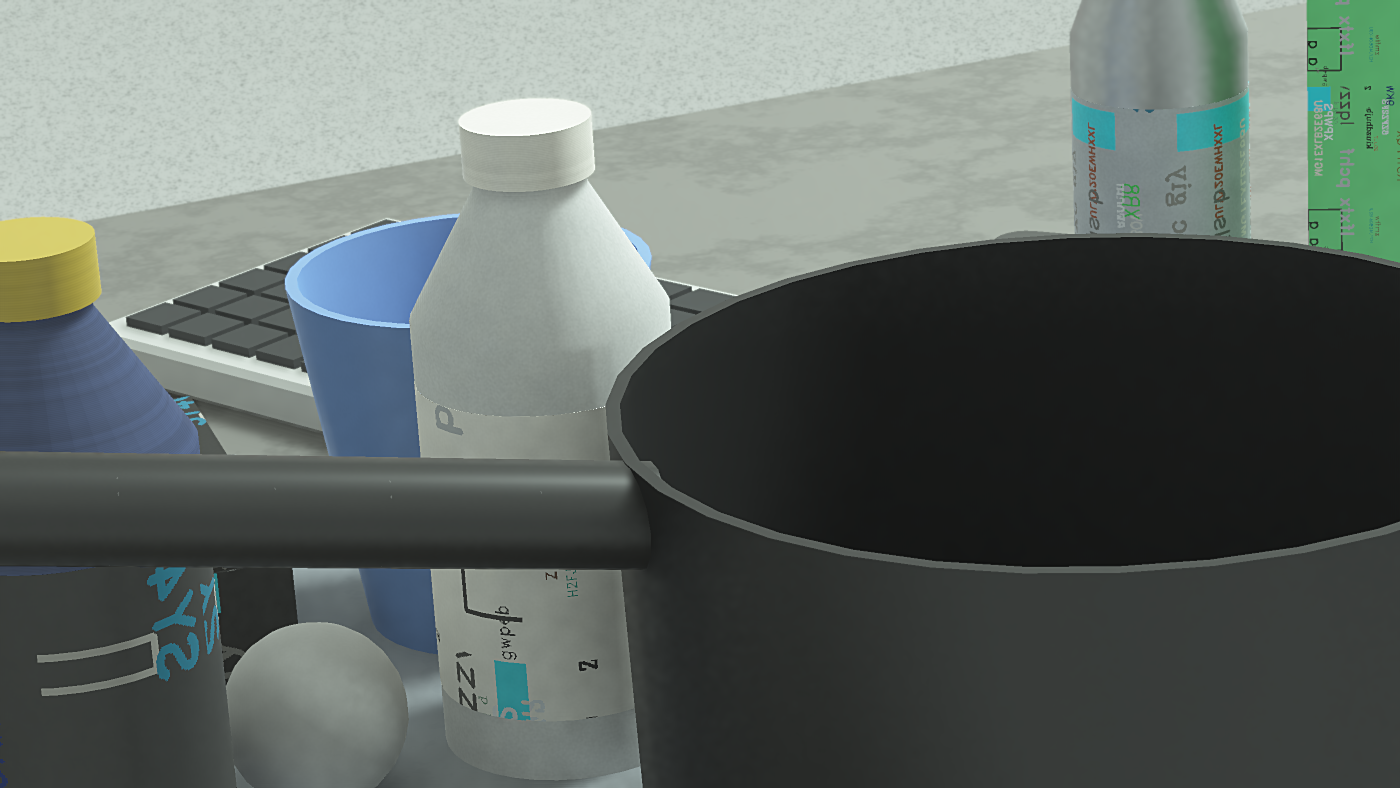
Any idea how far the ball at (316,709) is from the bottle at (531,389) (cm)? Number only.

8.6

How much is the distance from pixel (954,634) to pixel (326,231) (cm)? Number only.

62.8

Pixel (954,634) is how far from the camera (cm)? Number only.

74.5

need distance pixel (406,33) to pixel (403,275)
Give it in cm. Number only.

425.3

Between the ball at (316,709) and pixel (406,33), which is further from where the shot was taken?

pixel (406,33)

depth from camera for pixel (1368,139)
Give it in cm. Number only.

107.8

